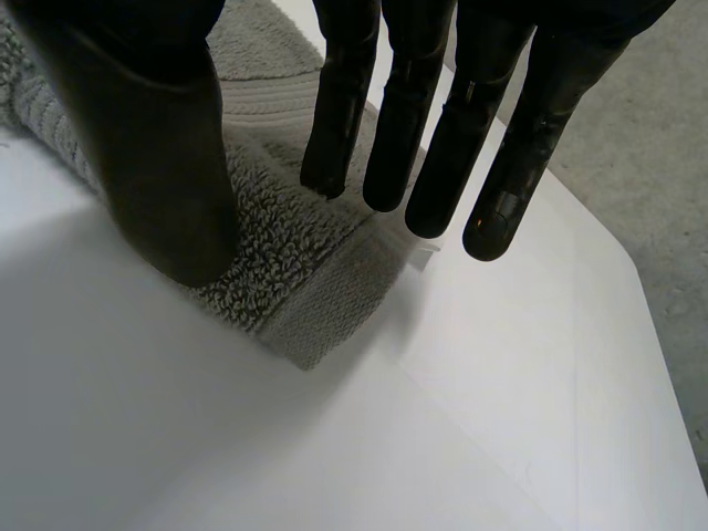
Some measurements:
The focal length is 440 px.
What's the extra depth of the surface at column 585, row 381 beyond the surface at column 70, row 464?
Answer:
16.5 cm
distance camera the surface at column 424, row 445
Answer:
14.6 cm
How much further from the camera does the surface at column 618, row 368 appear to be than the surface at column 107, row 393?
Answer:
20.4 cm
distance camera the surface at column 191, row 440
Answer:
10.5 cm
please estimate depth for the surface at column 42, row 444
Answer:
8.9 cm
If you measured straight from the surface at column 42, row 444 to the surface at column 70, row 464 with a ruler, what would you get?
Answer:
0.7 cm
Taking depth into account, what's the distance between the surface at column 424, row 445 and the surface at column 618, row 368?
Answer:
22.8 cm
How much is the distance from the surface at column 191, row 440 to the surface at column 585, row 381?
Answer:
23.3 cm
